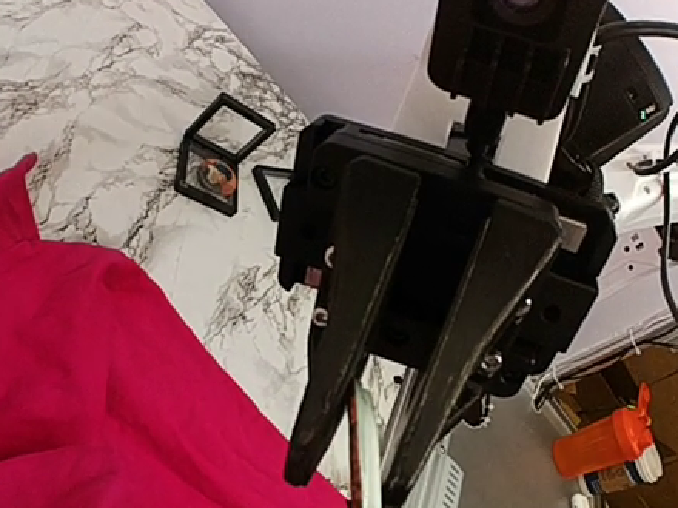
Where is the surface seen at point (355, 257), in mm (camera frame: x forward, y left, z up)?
(116, -4, -1)

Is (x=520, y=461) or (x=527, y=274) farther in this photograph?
(x=520, y=461)

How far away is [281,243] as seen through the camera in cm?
17.7

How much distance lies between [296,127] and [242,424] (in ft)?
1.462

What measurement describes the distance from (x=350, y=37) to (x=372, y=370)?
1.525ft

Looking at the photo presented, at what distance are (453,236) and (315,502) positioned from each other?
340 millimetres

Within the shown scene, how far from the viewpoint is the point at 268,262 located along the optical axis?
20.72 inches

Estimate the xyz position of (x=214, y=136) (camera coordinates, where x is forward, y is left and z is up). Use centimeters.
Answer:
(56.5, 14.0, 13.2)

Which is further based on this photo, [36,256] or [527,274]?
[36,256]

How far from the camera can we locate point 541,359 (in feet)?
0.518

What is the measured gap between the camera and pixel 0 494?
7.28 inches

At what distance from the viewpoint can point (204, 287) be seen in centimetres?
44.5

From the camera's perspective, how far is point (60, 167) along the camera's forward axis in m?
0.388

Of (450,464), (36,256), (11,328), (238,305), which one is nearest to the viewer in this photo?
(11,328)

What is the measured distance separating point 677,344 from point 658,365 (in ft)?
5.790

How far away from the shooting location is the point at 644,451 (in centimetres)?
74.4

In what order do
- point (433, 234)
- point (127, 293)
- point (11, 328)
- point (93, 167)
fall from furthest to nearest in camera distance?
point (93, 167)
point (127, 293)
point (11, 328)
point (433, 234)

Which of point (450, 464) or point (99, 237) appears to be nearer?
point (99, 237)

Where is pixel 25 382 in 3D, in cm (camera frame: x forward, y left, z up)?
(27.6, 19.4, -7.8)

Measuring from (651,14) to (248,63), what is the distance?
56.2 centimetres

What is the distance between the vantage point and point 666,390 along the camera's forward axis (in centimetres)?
219.0

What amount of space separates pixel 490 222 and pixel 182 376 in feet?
1.019

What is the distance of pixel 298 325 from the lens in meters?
0.509
